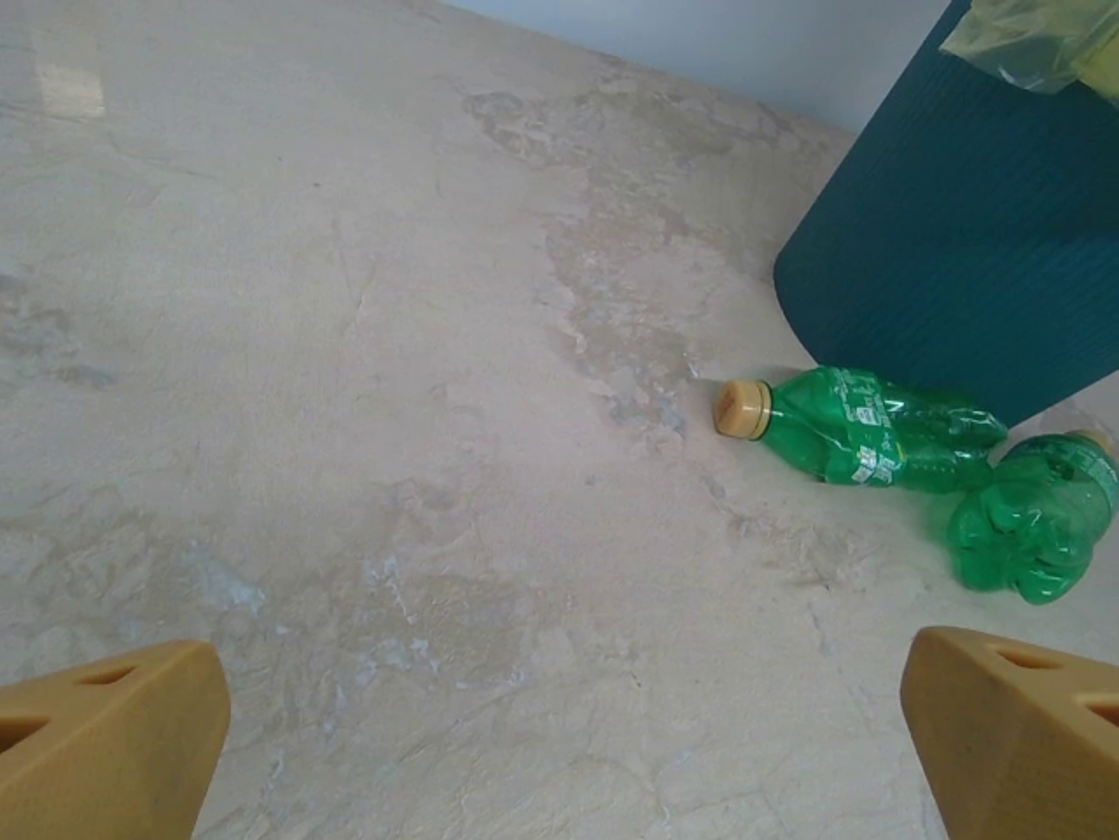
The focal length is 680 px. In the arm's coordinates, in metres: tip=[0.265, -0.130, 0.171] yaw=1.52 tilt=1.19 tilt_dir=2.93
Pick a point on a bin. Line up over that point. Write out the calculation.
Bin: pixel (945, 230)
Where the gripper would land: (362, 836)
Offset right in the picture ≈ 0.232 m
Offset up in the picture ≈ 0.273 m
Picture right, in the arm's axes = (cos(yaw), sin(yaw)) = (cos(1.52), sin(1.52)) = (0.051, 0.999)
Picture up, in the arm's axes = (-sin(yaw), cos(yaw)) = (-0.999, 0.051)
Move = offset right × picture right + offset up × picture up = 0.232 × (0.051, 0.999) + 0.273 × (-0.999, 0.051) = (-0.261, 0.246) m
Goal = tip + move = (0.265, -0.130) + (-0.261, 0.246) = (0.004, 0.116) m
Length of the move = √((-0.261)² + 0.246²) = 0.359 m
Already lined up (within 0.02 m)? 0.359 ≥ 0.02, so no
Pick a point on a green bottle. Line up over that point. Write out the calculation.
Green bottle: pixel (866, 447)
Where the gripper would land: (362, 836)
Offset right in the picture ≈ 0.216 m
Offset up in the picture ≈ 0.181 m
Picture right, in the arm's axes = (cos(yaw), sin(yaw)) = (cos(1.52), sin(1.52)) = (0.051, 0.999)
Picture up, in the arm's axes = (-sin(yaw), cos(yaw)) = (-0.999, 0.051)
Move = offset right × picture right + offset up × picture up = 0.216 × (0.051, 0.999) + 0.181 × (-0.999, 0.051) = (-0.170, 0.225) m
Goal = tip + move = (0.265, -0.130) + (-0.170, 0.225) = (0.095, 0.095) m
Length of the move = √((-0.170)² + 0.225²) = 0.282 m
Already lined up (within 0.02 m)? 0.282 ≥ 0.02, so no
